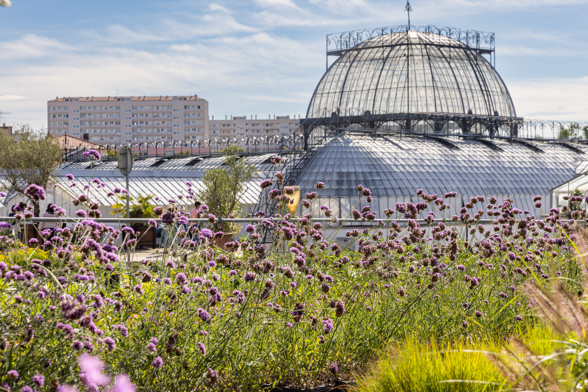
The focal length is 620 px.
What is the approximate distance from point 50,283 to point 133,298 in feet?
2.93

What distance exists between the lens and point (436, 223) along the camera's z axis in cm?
924

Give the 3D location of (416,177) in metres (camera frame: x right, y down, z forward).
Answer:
(6.05, -0.89, 30.71)

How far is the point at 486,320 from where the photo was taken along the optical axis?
19.7 feet

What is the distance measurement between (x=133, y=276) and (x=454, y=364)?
8.45 feet

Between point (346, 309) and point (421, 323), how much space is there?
796mm

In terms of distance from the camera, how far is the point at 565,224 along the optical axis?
7357 mm

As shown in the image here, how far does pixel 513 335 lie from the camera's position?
5.39 meters

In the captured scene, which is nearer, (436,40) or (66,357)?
(66,357)

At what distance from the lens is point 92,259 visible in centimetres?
413

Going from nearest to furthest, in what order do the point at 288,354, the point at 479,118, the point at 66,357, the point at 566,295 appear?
the point at 566,295 < the point at 66,357 < the point at 288,354 < the point at 479,118

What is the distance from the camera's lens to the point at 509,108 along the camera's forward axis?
183 ft

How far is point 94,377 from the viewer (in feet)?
9.63

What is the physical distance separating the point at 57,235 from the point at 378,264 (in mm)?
2879

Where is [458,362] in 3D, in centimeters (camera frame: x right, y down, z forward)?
(107, 108, 405)

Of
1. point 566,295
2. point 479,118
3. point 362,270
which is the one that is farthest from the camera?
point 479,118

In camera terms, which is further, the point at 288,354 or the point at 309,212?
the point at 309,212

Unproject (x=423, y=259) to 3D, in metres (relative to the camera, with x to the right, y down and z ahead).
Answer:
(1.28, 0.62, 6.15)

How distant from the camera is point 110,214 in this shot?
30.2 m

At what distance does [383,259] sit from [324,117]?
34.9m

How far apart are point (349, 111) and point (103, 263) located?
43.1m

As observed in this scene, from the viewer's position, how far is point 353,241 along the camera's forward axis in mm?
6632

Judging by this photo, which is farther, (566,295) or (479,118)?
(479,118)
